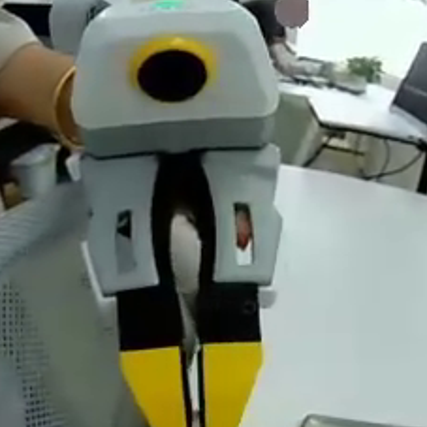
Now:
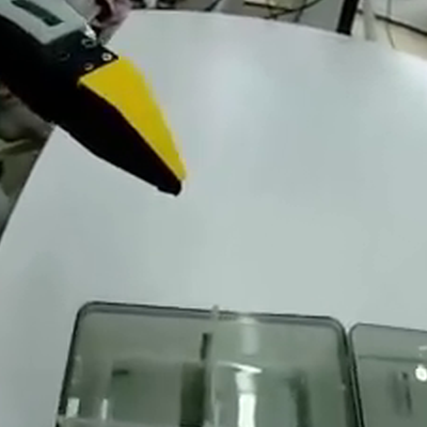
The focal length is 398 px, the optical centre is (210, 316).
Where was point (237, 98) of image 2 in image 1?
[359, 261]
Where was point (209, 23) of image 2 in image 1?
[322, 183]
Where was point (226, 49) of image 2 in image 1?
[341, 212]
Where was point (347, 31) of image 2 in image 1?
[426, 188]
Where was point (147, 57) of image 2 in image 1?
[280, 213]
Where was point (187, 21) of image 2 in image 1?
[302, 179]
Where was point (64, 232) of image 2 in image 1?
hidden
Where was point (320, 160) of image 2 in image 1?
[426, 319]
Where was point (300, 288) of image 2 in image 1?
[420, 417]
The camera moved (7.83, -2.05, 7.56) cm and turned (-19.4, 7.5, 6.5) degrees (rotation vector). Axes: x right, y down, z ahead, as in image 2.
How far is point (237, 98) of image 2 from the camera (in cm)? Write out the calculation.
Match in image 1: (359, 261)
Lens distortion: too large to triangulate
Estimated depth ≈ 35.0 cm
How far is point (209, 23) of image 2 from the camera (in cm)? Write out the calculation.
Match in image 1: (322, 183)
Lens distortion: too large to triangulate
Estimated depth ≈ 48.8 cm
